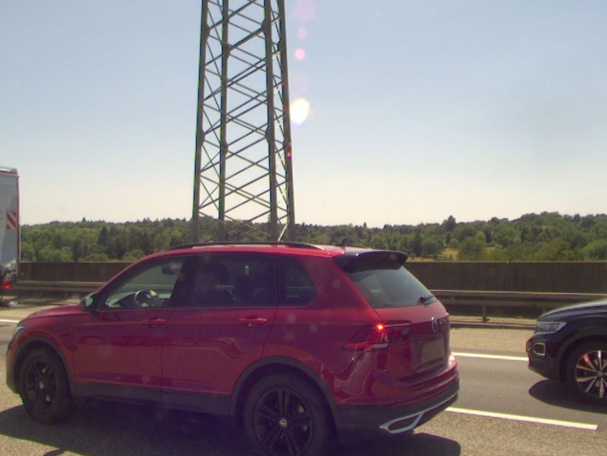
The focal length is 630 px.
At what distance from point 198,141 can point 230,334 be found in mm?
43557

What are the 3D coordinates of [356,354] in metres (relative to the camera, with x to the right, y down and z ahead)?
(0.35, 0.81, 4.23)

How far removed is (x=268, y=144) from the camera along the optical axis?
45958 millimetres

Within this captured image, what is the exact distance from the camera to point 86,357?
5435mm

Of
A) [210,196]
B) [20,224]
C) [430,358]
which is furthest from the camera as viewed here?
[210,196]

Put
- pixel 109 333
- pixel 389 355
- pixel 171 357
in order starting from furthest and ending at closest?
pixel 109 333 → pixel 171 357 → pixel 389 355

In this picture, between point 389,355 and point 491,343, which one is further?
point 491,343

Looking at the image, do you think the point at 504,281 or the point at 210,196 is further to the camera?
the point at 210,196

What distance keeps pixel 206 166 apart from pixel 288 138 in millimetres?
7224

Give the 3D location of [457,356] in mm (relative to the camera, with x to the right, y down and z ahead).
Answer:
(1265, 1019, 5259)

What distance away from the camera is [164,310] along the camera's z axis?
510 cm

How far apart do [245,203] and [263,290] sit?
47.7 metres

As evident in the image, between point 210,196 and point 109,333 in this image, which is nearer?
point 109,333

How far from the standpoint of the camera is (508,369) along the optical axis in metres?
9.01

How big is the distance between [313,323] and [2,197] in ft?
42.0

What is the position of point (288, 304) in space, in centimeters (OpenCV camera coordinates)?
(-11, 54, 460)

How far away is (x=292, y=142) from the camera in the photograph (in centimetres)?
5156

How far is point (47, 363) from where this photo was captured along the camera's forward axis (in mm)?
5819

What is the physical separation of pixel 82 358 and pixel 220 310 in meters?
1.55

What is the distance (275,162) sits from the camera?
45.9m

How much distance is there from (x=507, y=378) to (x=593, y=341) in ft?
5.06

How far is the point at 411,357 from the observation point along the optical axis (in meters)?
4.31

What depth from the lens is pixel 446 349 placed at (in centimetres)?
493
